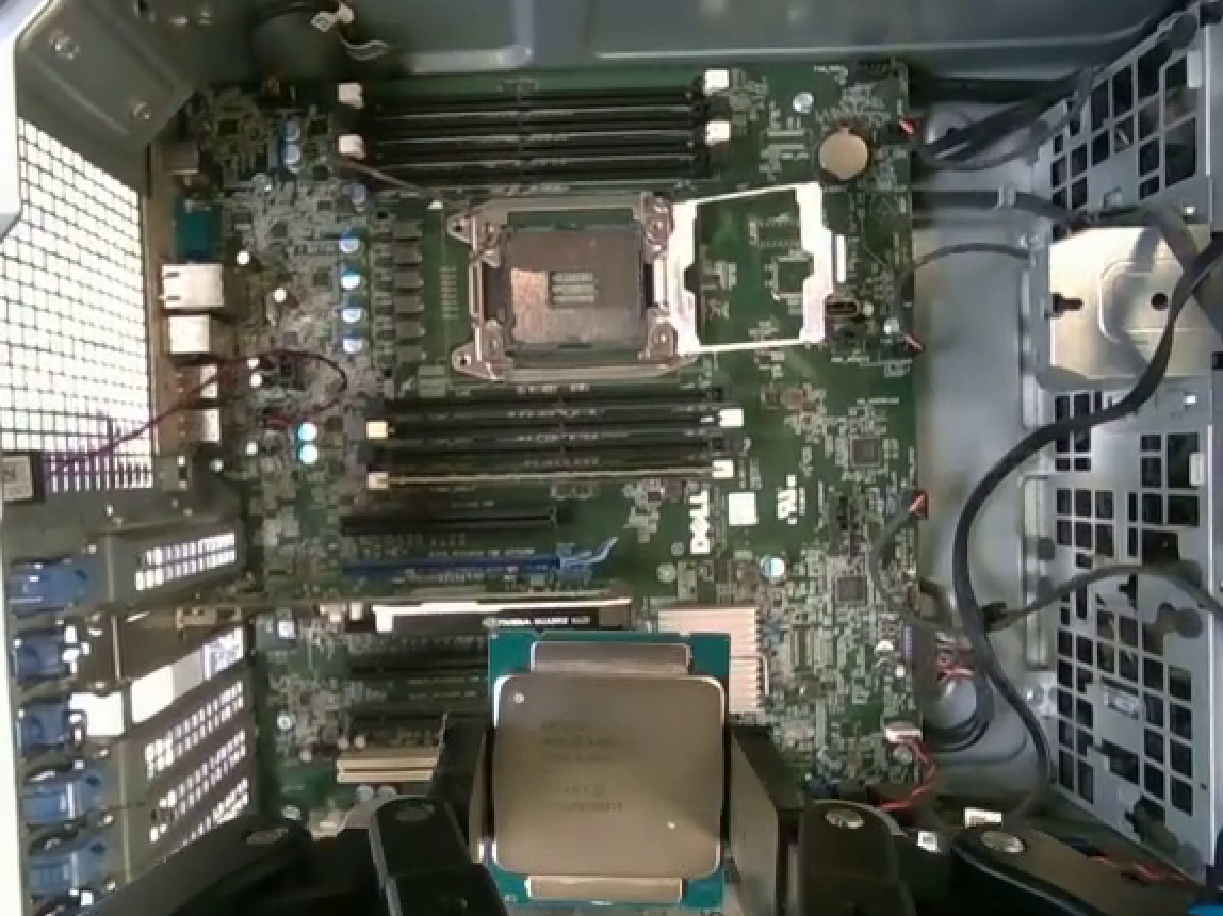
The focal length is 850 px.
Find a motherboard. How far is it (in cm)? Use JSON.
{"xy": [576, 350], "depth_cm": 35.3}
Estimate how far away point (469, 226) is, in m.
0.350
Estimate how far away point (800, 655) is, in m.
0.360
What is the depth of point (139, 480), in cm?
30.8
